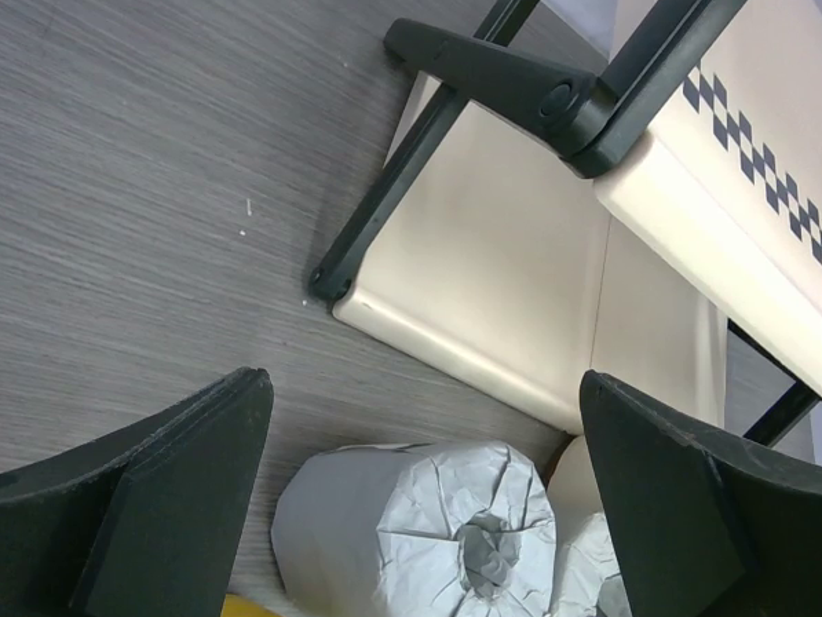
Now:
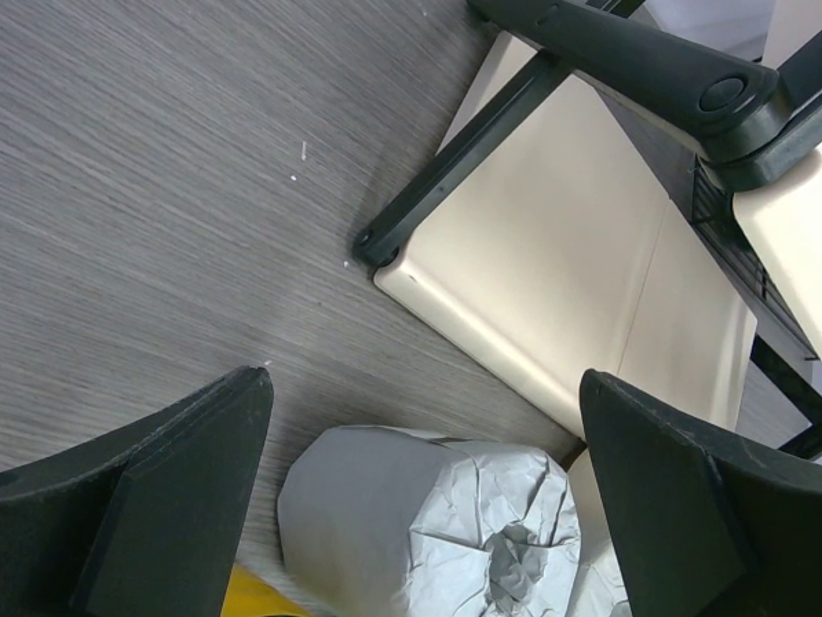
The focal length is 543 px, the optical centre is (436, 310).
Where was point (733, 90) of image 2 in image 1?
[563, 94]
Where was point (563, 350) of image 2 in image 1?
[532, 352]
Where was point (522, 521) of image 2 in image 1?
[489, 509]
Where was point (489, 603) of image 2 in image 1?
[467, 590]
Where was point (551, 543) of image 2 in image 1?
[523, 527]
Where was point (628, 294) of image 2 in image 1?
[588, 287]
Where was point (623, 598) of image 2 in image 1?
[614, 573]
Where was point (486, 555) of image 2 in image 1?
[456, 544]
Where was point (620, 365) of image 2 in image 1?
[591, 355]
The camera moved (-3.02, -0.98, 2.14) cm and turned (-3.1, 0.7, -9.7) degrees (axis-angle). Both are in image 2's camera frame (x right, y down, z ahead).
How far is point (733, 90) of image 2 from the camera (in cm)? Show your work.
In image 1: (563, 94)
Lens distortion: small
Without the rotation = (563, 94) rotated by (3.1, -0.7, 9.7) degrees = (596, 85)
Shift in x = 596 - 733 = -137 px
Pixels from centre = 596 - 436 = 160 px
Depth = (focal length * move right - pixels from centre * move ahead) / shift = (543 * (-3.02) - 160 * 2.14) / (-137) = (-1639.86 - 342.4) / (-137) = -1982.26 / (-137) = 14.5 cm
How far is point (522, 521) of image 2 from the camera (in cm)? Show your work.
In image 1: (489, 509)
Lens distortion: small
Without the rotation = (489, 509) rotated by (3.1, -0.7, 9.7) degrees = (450, 482)
Shift in x = 450 - 522 = -72 px
Pixels from centre = 450 - 436 = 14 px
Depth = (focal length * move right - pixels from centre * move ahead) / shift = (543 * (-3.02) - 14 * 2.14) / (-72) = (-1639.86 - 29.96) / (-72) = -1669.82 / (-72) = 23.2 cm
